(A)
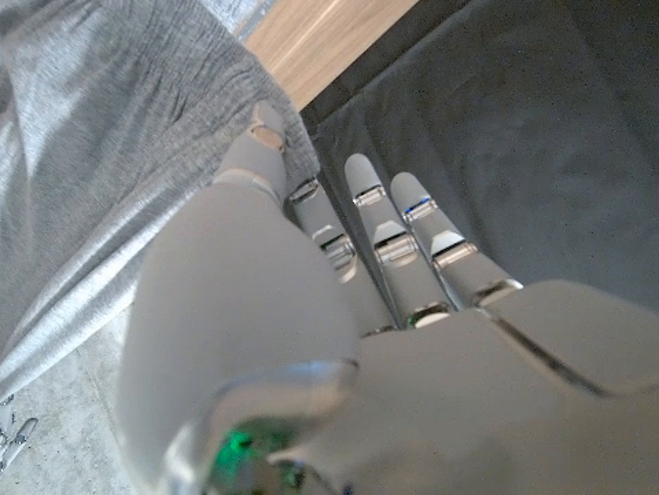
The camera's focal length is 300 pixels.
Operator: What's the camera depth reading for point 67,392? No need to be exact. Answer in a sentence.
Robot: The camera is 0.75 m from point 67,392.
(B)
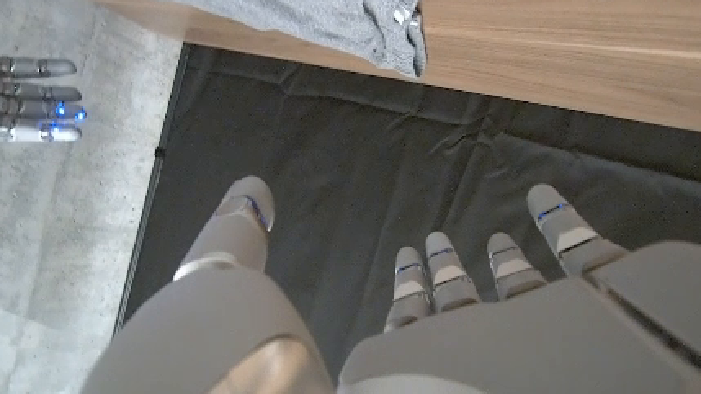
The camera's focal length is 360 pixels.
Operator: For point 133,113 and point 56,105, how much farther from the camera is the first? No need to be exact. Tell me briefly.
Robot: Roughly 0.60 m.
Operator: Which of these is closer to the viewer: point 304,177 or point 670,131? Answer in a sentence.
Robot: Point 670,131 is closer to the camera.
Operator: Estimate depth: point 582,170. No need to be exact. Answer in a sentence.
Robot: The depth is 0.45 m.
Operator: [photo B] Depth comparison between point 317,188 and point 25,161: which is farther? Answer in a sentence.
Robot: Point 25,161 is further.
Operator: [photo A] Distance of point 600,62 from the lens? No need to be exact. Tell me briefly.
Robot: Somewhere near 0.47 m.
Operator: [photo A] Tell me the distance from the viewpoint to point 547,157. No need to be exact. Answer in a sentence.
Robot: That's 0.50 m.
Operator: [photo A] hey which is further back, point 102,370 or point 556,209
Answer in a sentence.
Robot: Point 102,370, it's more distant.
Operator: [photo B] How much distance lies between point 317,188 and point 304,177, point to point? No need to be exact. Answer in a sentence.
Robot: That's roughly 0.04 m.
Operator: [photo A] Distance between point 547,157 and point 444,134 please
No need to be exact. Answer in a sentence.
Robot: That's roughly 0.14 m.
